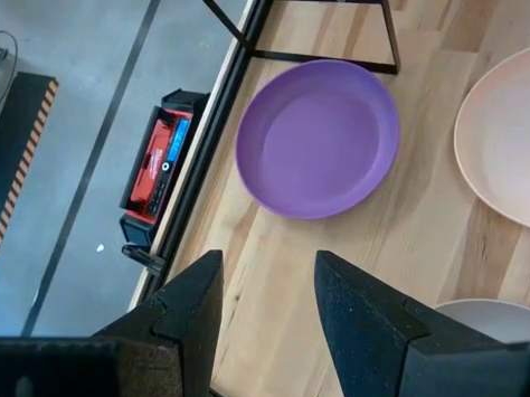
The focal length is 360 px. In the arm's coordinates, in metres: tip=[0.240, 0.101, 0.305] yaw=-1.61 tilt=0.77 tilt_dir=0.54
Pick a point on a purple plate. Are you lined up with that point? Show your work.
Purple plate: pixel (319, 130)
Where the gripper would land if it went straight down: (392, 293)
Error right in the image: about -0.064 m
Error up in the image: about 0.197 m
Image right, in the arm's axes = (cos(yaw), sin(yaw)) = (cos(-1.61), sin(-1.61)) = (-0.039, -0.999)
Image up, in the arm's axes = (-sin(yaw), cos(yaw)) = (0.999, -0.039)
Move = error right * image right + error up * image up = -0.064 * (-0.039, -0.999) + 0.197 * (0.999, -0.039) = (0.199, 0.056) m
Target = tip + move = (0.240, 0.101) + (0.199, 0.056) = (0.439, 0.157) m
Distance to move = sqrt(0.199^2 + 0.056^2) = 0.207 m
Lined up (within 0.02 m)? 0.207 >= 0.02, so no
